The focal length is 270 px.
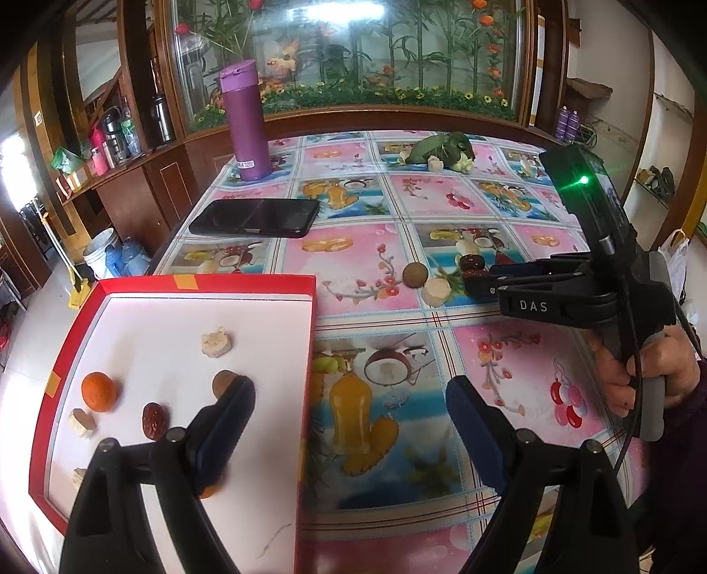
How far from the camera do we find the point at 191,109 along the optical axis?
944 mm

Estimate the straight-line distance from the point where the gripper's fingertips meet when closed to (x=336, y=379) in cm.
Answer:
6.1

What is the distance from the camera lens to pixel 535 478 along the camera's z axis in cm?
5.0

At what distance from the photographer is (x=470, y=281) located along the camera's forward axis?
220mm

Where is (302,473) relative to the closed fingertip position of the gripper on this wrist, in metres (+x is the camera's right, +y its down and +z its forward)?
(-0.027, 0.063, 0.003)

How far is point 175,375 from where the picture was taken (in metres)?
0.177

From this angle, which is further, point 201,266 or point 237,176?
point 237,176

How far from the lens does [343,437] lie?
0.526ft

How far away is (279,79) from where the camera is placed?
90.3cm

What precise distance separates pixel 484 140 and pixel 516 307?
21.82 inches

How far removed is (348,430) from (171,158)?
4.873ft

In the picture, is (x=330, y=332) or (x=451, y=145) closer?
(x=330, y=332)

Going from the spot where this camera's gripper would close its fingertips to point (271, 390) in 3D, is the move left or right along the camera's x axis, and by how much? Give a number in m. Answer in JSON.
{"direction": "left", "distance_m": 0.054}

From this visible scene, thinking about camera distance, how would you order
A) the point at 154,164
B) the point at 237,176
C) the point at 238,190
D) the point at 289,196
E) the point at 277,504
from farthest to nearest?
the point at 154,164 → the point at 237,176 → the point at 238,190 → the point at 289,196 → the point at 277,504

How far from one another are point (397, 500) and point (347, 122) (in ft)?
4.307

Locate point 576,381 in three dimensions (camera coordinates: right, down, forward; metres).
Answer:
(0.196, 0.067, 0.166)

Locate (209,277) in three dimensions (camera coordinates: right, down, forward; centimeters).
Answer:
(-12.2, -2.4, 21.3)

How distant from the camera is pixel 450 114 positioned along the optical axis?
3.250 ft

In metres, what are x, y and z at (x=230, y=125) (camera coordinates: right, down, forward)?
(-0.199, -0.298, 0.349)

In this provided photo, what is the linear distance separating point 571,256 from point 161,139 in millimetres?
1726

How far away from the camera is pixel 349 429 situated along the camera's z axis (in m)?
0.164

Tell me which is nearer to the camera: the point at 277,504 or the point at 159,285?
the point at 277,504

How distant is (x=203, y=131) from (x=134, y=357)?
1337 millimetres

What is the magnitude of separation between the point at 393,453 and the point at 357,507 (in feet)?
0.138

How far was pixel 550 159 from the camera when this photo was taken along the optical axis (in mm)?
103

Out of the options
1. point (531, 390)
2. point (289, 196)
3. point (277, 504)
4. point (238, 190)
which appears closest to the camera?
point (277, 504)

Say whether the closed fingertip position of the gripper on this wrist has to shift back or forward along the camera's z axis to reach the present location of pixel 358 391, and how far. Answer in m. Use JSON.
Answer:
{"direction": "forward", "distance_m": 0.051}
